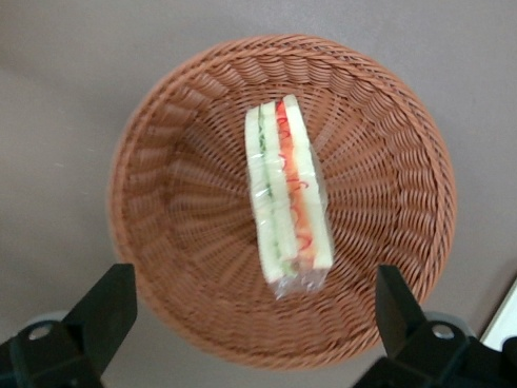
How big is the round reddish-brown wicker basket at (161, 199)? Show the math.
True size ~ 29.1 cm
Opposite edges: (110, 201), (455, 201)
Apparent size = 455 - 110 = 345 px
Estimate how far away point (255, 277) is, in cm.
39.7
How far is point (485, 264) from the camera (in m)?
0.41
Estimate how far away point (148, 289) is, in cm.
36.1
